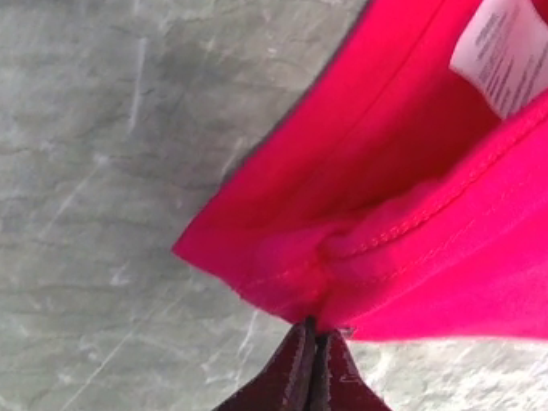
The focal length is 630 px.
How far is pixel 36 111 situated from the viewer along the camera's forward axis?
0.134 m

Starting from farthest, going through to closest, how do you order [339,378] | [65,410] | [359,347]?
[359,347], [65,410], [339,378]

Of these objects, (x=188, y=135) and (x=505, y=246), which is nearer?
(x=188, y=135)

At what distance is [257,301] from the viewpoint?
0.528ft

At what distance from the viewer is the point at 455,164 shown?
151 millimetres

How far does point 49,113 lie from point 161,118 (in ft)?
0.074

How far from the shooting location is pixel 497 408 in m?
0.269

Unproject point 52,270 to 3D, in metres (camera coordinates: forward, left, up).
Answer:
(0.154, 0.052, -0.016)

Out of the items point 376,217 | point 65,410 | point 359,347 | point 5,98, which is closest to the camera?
point 5,98

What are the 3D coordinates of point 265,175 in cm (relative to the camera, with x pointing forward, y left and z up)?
(15.6, 0.2, 0.7)

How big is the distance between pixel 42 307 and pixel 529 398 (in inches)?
8.70

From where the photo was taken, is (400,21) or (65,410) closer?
(400,21)

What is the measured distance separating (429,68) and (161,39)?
64mm

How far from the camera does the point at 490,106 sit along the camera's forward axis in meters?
0.157

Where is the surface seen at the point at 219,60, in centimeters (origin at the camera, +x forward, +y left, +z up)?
(14.1, 1.1, 3.1)

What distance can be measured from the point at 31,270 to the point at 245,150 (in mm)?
57

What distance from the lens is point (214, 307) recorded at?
0.583ft

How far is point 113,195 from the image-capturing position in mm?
149

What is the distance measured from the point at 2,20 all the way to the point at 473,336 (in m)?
0.183

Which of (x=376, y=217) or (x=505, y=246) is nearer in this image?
(x=376, y=217)

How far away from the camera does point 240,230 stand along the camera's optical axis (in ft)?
0.526

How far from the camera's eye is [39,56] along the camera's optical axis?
0.422 feet

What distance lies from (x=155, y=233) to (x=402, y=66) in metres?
0.073
